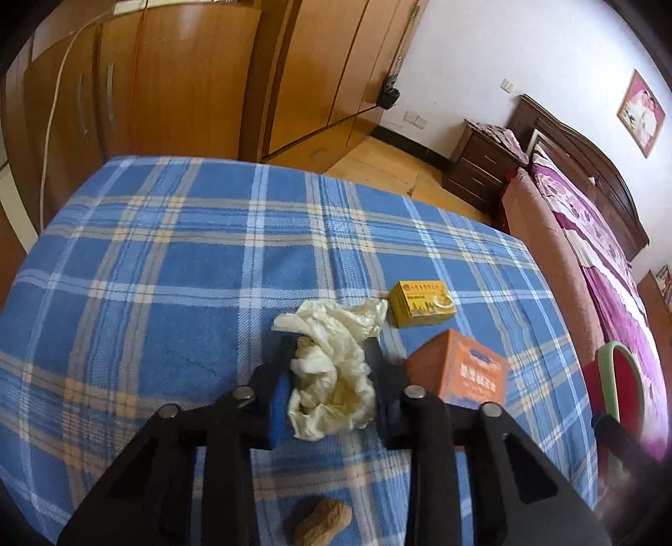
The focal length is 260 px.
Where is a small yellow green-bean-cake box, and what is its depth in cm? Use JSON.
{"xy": [416, 302], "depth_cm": 15.4}
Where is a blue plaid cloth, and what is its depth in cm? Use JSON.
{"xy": [148, 296], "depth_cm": 12.1}
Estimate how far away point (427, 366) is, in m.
0.11
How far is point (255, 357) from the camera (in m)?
0.12
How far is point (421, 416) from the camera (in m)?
0.07
